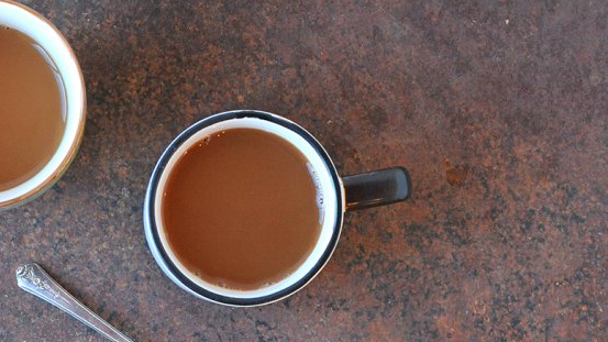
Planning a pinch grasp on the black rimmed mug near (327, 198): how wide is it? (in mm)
roughly 78 millimetres
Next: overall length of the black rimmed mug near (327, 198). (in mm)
roughly 111 millimetres
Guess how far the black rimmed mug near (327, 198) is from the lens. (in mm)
roughly 462 millimetres
